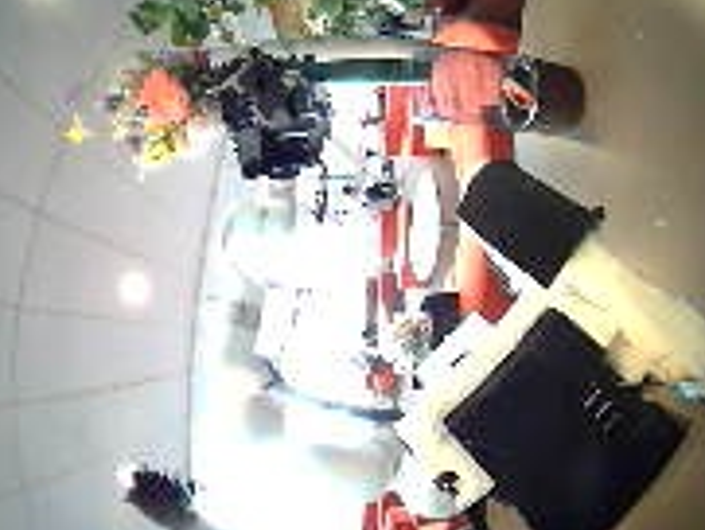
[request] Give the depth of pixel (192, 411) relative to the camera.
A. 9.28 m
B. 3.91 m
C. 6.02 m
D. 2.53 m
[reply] D. 2.53 m
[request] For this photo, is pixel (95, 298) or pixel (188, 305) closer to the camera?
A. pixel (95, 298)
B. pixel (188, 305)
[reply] A. pixel (95, 298)
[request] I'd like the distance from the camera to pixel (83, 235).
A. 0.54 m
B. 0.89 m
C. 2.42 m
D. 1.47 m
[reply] D. 1.47 m
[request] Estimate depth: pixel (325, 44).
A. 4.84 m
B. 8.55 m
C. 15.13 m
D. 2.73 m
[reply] D. 2.73 m
